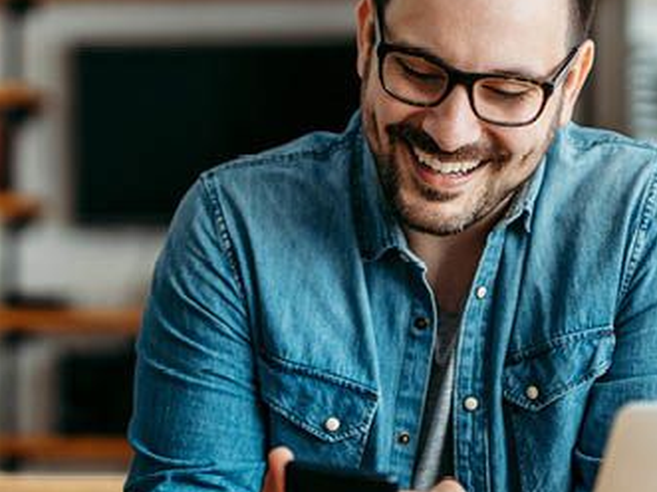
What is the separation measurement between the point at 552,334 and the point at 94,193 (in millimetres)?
4641

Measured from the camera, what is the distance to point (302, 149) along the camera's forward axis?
1.77m

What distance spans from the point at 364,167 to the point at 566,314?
24cm

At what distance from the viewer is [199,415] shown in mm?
1576

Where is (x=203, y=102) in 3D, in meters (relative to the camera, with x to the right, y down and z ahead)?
(-0.41, -0.48, 6.13)

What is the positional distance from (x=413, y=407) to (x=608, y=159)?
0.31m

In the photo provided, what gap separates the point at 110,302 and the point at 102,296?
1.4 inches

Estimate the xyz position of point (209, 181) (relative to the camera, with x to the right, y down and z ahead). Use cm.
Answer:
(-11, -6, 170)

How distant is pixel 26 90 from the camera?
20.2 feet

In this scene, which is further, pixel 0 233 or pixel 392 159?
pixel 0 233

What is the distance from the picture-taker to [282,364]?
1626 mm

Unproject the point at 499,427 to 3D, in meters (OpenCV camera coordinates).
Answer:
(0.15, 0.16, 1.65)

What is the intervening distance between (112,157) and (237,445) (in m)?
4.66

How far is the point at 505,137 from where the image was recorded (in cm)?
159

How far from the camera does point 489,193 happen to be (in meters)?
1.63

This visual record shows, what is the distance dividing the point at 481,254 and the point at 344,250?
0.42 feet

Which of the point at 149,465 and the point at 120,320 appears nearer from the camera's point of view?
the point at 149,465

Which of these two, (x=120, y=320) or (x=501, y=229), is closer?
(x=501, y=229)

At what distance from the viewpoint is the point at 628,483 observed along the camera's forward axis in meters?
1.08

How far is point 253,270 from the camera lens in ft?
5.41

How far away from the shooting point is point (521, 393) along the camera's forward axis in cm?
164
